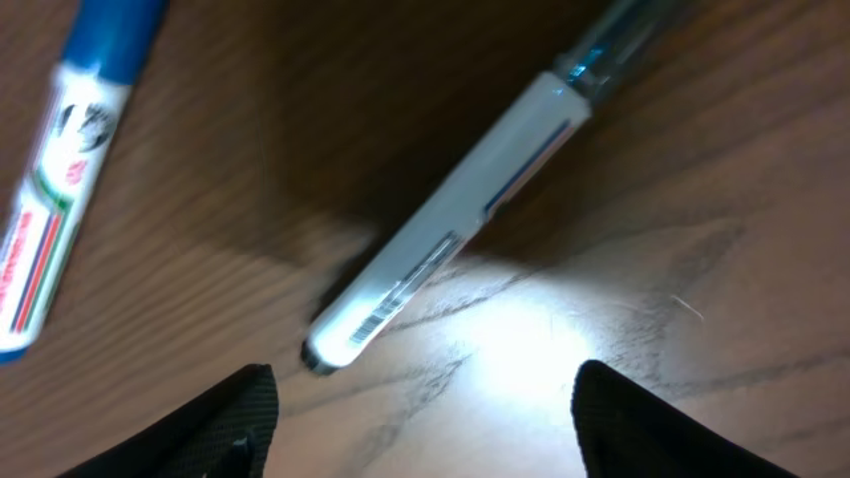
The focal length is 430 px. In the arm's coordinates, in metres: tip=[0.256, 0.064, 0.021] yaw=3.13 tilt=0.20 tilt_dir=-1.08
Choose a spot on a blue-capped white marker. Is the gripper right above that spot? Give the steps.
Blue-capped white marker: pixel (116, 24)
Going straight down, the gripper lands at: (433, 322)
Error right in the picture ≈ -0.076 m
Error up in the picture ≈ 0.081 m
Picture right, in the arm's axes = (cos(yaw), sin(yaw)) = (cos(3.13), sin(3.13)) = (-1.000, 0.012)
Picture up, in the arm's axes = (-sin(yaw), cos(yaw)) = (-0.012, -1.000)
Move = error right * picture right + error up * picture up = -0.076 * (-1.000, 0.012) + 0.081 * (-0.012, -1.000) = (0.075, -0.082) m
New position = tip + move = (0.256, 0.064) + (0.075, -0.082) = (0.331, -0.018) m
Length of the move = sqrt(0.075^2 + (-0.082)^2) = 0.111 m
Lined up (within 0.02 m)? 0.111 >= 0.02, so no
